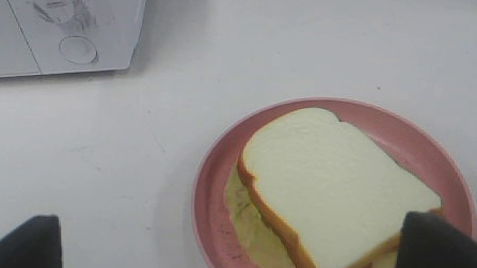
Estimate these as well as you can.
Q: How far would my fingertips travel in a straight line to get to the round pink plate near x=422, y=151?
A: Approx. 0.353 meters
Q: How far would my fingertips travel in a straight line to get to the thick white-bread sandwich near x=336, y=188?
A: Approx. 0.275 meters
